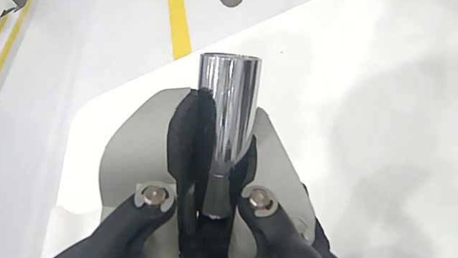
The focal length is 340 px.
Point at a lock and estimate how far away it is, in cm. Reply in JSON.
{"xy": [228, 98], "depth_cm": 10.5}
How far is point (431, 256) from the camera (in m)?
0.270
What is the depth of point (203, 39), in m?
1.721
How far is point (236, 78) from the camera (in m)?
0.105
